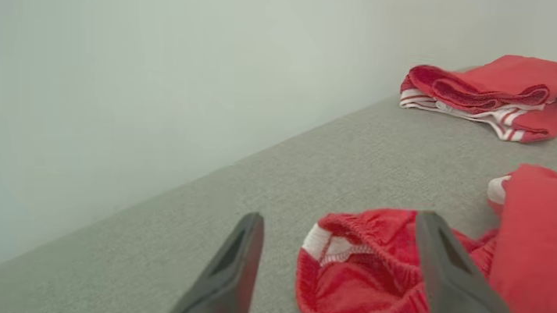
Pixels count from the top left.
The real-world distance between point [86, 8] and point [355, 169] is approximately 13.0 inches.
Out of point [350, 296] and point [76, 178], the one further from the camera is point [76, 178].
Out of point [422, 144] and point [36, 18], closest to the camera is point [422, 144].
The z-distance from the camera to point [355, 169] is 13.0 inches.
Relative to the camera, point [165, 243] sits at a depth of 11.0 inches.
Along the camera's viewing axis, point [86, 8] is 17.5 inches out.
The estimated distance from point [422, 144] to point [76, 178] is 15.6 inches.
